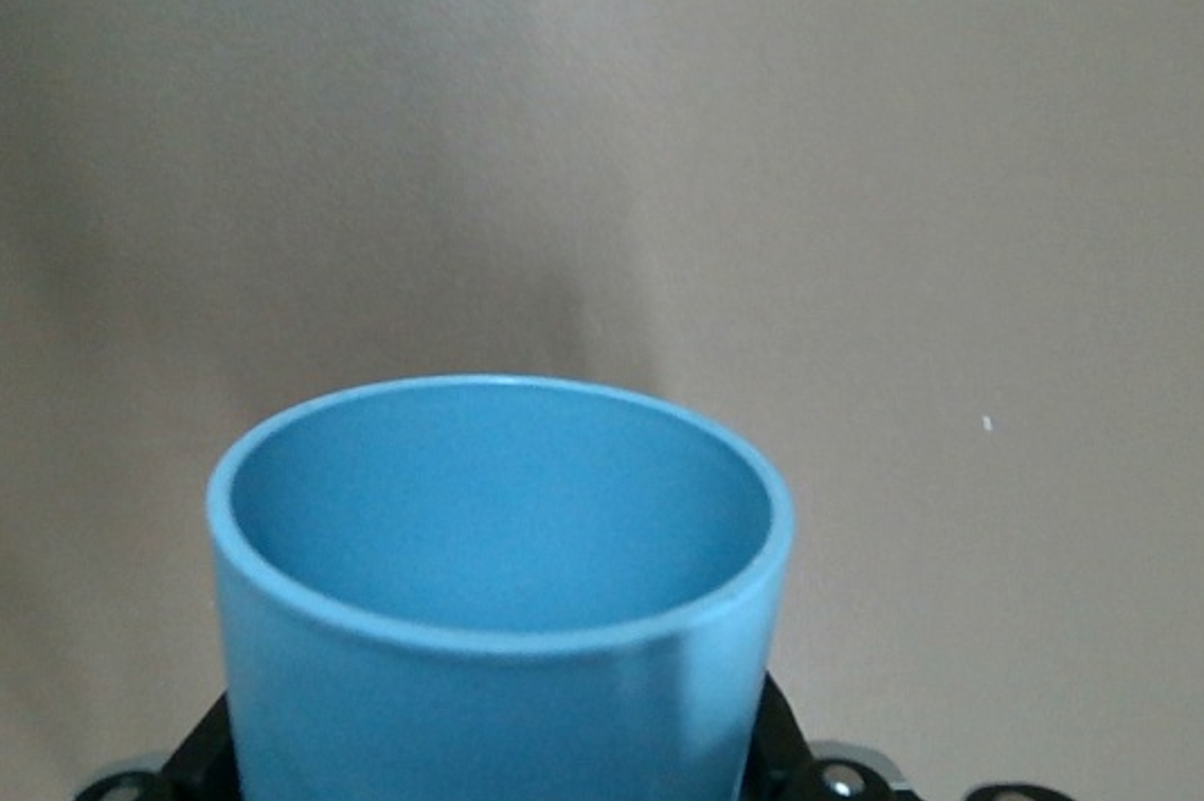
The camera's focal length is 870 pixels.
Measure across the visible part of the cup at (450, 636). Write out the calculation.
Actual size ≈ 6.8 cm
Edges: (223, 636), (770, 636)
Apparent size = 770 - 223 = 547 px
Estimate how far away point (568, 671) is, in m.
0.090
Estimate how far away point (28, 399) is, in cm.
21.1
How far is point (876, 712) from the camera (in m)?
0.234
